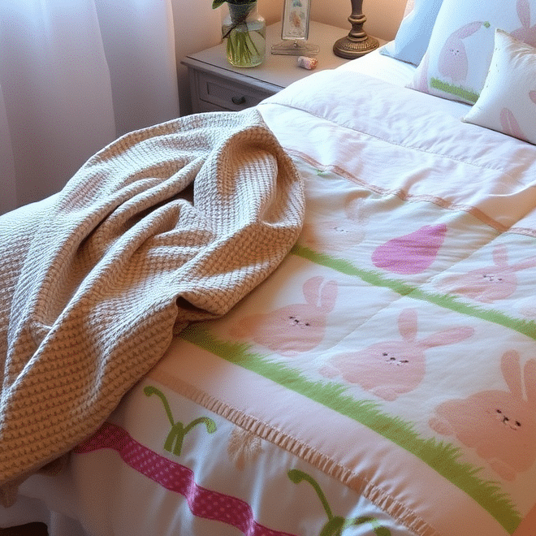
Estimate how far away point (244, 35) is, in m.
3.090
